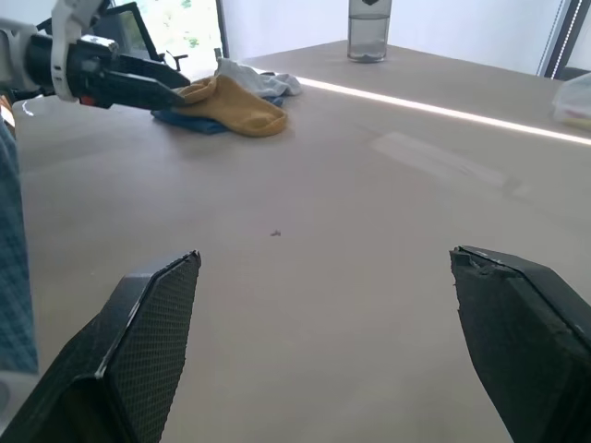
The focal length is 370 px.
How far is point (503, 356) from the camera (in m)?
0.073
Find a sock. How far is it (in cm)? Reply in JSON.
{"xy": [231, 102], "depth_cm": 50.6}
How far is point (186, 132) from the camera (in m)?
0.485
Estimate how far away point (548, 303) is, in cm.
6.5
